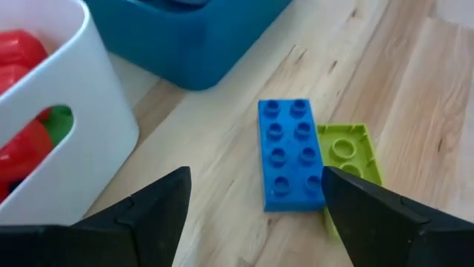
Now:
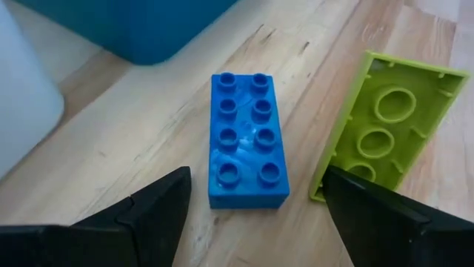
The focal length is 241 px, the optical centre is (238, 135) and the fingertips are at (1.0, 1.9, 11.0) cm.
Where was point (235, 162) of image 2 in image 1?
[285, 175]
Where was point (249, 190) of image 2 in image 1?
[297, 197]
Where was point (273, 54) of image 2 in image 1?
[306, 74]
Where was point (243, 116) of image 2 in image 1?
[288, 137]
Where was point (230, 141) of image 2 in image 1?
[280, 158]
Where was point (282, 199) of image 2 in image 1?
[324, 204]
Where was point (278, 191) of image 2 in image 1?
[321, 198]
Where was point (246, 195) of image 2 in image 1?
[295, 201]
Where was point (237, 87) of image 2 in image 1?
[281, 112]
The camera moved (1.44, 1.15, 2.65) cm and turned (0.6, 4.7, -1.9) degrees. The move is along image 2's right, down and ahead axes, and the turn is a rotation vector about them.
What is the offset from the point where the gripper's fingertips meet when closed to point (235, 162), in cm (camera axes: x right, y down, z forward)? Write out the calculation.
Match in image 1: (285, 175)
Lens distortion: small
Without the rotation = (285, 175) rotated by (-0.6, -4.7, 1.9) degrees = (263, 178)
Shift in x = 263 - 235 = 28 px
Pixels from centre = 263 - 238 = 25 px
Depth = (focal length × move right - pixels from centre × move ahead) / shift = (241 × 1.44 - 25 × 2.65) / 28 = (347.04 - 66.25) / 28 = 280.79 / 28 = 10.0 cm
Right of the camera = (x - centre x) × depth / focal length = (235 - 238) × 10.0 / 241 = -0.1 cm
Down from the camera = (y - centre y) × depth / focal length = (162 - 135) × 10.0 / 241 = 1.1 cm
Offset = (right, down, depth) - fingertips = (-0.1, 1.1, 10.0) - (1.0, 1.9, 11.0) = (-1.1, -0.8, -1.0) cm
Between the fingers? maybe
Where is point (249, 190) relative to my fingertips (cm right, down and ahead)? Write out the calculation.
Match in image 1: (297, 197)
Lens distortion: small
Without the rotation = (297, 197) rotated by (-0.6, -4.7, 1.9) degrees = (274, 200)
Shift in x = 274 - 249 = 25 px
Pixels from centre = 274 - 238 = 36 px
Depth = (focal length × move right - pixels from centre × move ahead) / shift = (241 × 1.44 - 36 × 2.65) / 25 = (347.04 - 95.4) / 25 = 251.64 / 25 = 10.1 cm
Right of the camera = (x - centre x) × depth / focal length = (249 - 238) × 10.1 / 241 = 0.5 cm
Down from the camera = (y - centre y) × depth / focal length = (190 - 135) × 10.1 / 241 = 2.3 cm
Offset = (right, down, depth) - fingertips = (0.5, 2.3, 10.1) - (1.0, 1.9, 11.0) = (-0.5, 0.4, -0.9) cm
Between the fingers? yes
